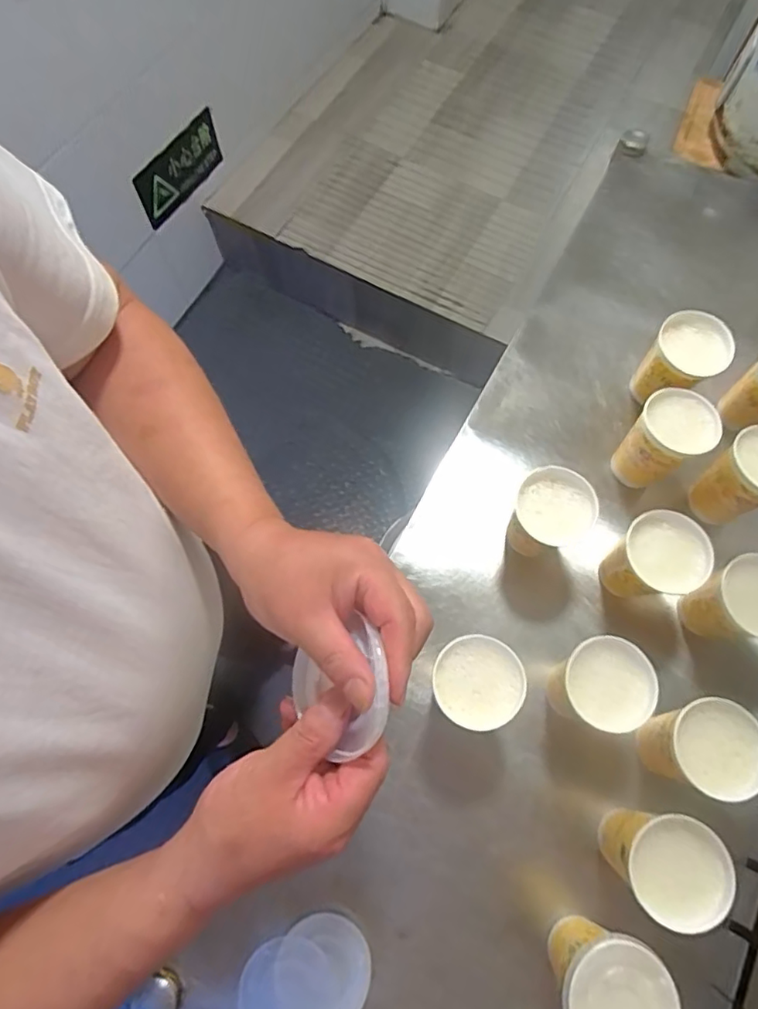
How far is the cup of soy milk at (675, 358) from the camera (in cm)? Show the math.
Opposite edges: (628, 388), (734, 337)
Real size: about 13.5 cm
Size in the image = sqrt((734 - 628)^2 + (388 - 337)^2) = 118 px
Focal length: about 560 px
Depth = focal length * real size / size in the image = 560 * 13.5 / 118 = 64.1 cm
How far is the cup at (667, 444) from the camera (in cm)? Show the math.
Opposite edges: (610, 468), (716, 409)
Real size: about 13.3 cm
Size in the image = sqrt((716 - 610)^2 + (468 - 409)^2) = 121 px
Depth = focal length * real size / size in the image = 560 * 13.3 / 121 = 61.6 cm
